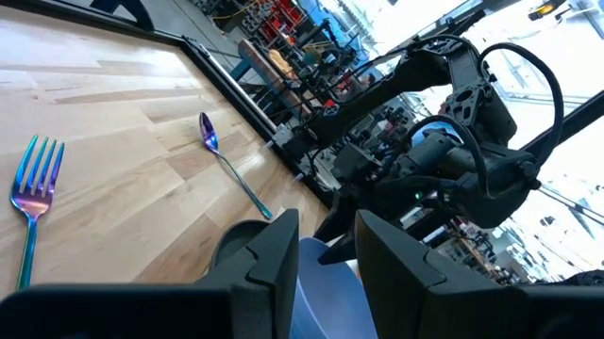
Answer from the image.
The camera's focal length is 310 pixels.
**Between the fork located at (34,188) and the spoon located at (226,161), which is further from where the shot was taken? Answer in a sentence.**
I think the spoon.

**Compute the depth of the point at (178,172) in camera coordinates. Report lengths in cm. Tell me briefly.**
Roughly 39.4 cm from the viewpoint.

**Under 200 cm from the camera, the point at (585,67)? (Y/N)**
N

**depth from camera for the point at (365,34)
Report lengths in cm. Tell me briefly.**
Approximately 407.8 cm.

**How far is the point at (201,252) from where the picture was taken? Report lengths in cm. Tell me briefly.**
33.0 cm from the camera.

